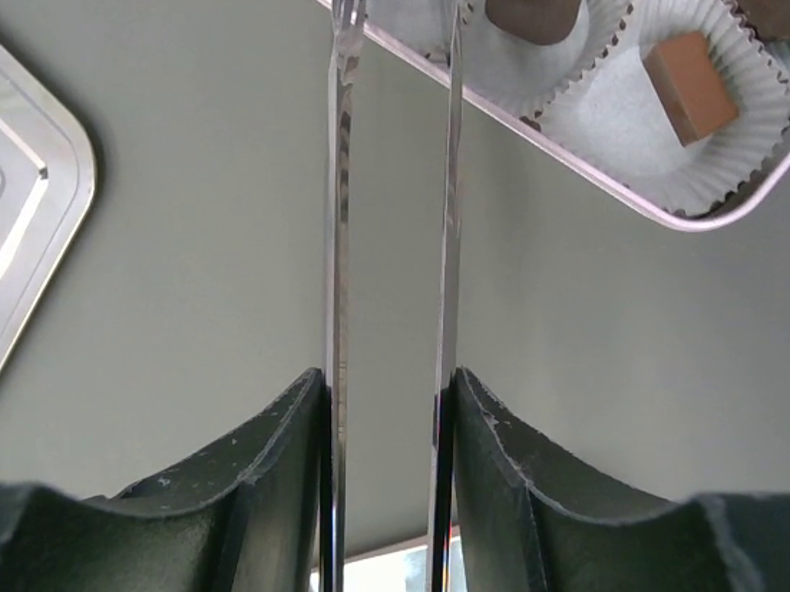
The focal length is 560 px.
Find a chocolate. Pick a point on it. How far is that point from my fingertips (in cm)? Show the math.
Where the fingertips would meet: at (388, 379), depth ≈ 14.9 cm
Chocolate: at (700, 108), depth ≈ 18.9 cm
Ahead = object depth − fingertip depth = 18.9 − 14.9 = 4.0 cm
Right of the fingertips ≈ 10.5 cm
Down from the fingertips ≈ -8.6 cm
Total distance = √(ahead² + right² + down²) = √(4.0² + 10.5² + (-8.6)²) = 14.1 cm
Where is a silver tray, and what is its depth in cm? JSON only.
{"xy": [19, 155], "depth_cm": 32.3}
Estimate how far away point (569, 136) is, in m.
0.213
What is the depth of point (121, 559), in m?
0.042
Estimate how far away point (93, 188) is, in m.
0.301
